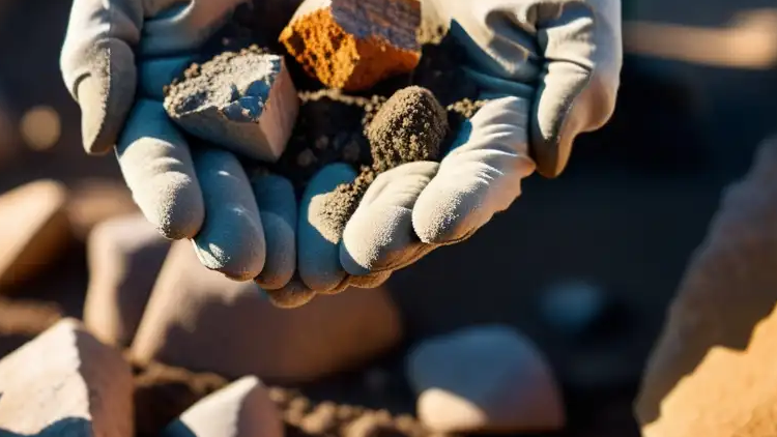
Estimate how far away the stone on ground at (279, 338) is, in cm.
64.6
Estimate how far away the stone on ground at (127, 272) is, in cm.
67.8
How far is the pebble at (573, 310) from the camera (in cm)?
72.0
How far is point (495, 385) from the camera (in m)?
0.64
